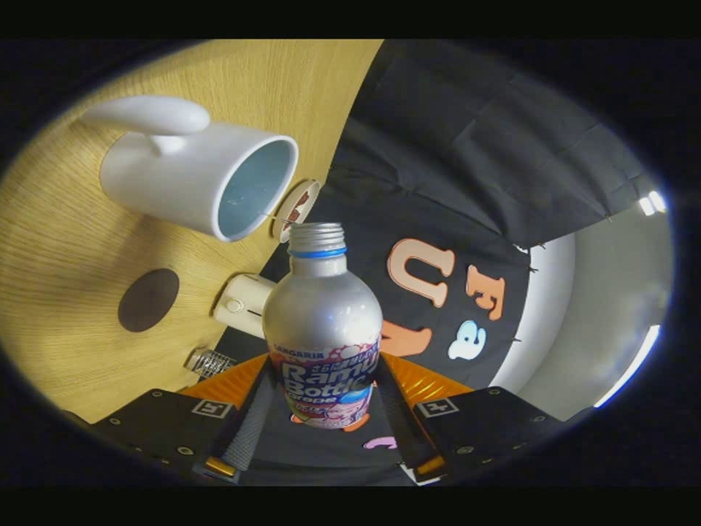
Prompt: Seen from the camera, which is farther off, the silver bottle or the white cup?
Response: The silver bottle

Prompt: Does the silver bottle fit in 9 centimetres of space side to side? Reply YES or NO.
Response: YES

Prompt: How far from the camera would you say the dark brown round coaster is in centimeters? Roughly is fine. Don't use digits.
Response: Twenty-one centimetres

